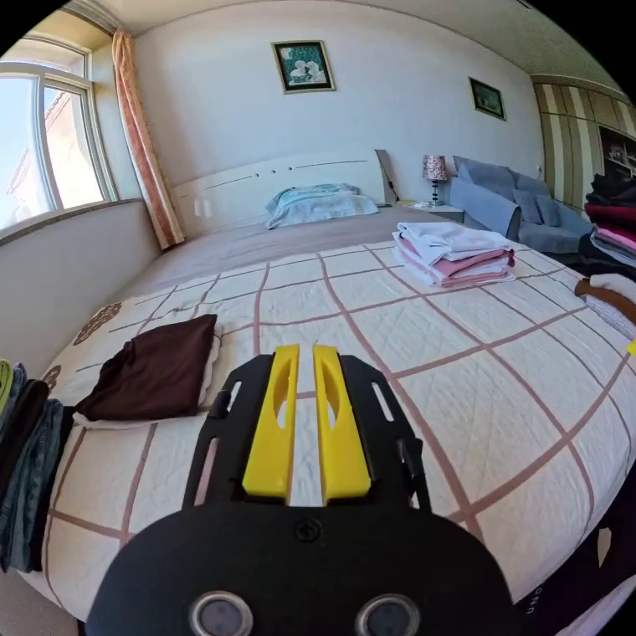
- Of the two, the surface at (415, 348) and the surface at (448, 290), which one is farther back?
- The surface at (448, 290)
- I want to know how far the surface at (415, 348) is from the surface at (310, 233).
- 1.10 meters
- What's the camera-distance offset of the surface at (480, 225) beyond the surface at (310, 233)?
- 0.55 meters
- Need the farther of the surface at (494, 392) and the surface at (337, 217) from the camera.
- The surface at (337, 217)
